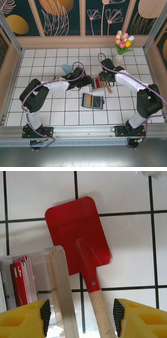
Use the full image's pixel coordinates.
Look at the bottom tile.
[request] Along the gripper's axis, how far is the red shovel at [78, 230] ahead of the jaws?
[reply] 10.3 cm.
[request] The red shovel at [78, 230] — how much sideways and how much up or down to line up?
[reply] 0.2 cm to the left; 2.4 cm up.
